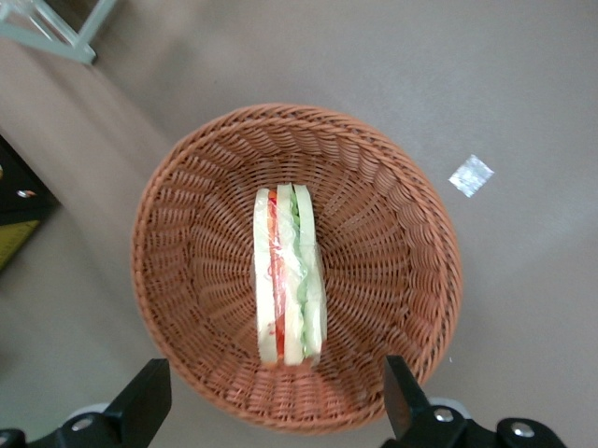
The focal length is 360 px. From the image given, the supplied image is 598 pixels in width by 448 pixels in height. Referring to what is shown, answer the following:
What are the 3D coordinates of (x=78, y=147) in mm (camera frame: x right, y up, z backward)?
(-242, 88, -389)

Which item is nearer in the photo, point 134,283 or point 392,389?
point 392,389

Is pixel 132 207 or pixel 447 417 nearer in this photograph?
pixel 447 417

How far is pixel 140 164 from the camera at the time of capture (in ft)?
1.24

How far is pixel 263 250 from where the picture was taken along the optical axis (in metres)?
0.28

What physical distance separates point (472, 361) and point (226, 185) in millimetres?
290

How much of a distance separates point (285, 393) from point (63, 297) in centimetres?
29.0

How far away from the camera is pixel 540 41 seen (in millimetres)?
288

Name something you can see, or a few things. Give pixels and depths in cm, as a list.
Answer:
- basket (188, 281): 37.1 cm

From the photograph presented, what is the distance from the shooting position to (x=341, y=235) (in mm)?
341

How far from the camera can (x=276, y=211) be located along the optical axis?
11.15 inches

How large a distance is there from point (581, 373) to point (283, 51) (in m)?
0.40

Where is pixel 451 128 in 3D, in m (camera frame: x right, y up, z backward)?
(0.130, 0.087, -0.312)

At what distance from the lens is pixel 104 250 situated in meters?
0.41

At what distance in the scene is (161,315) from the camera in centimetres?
35.1

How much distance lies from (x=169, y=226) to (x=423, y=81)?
0.862 ft

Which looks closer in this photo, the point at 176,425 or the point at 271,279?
the point at 271,279

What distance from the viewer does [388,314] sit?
33.7 centimetres
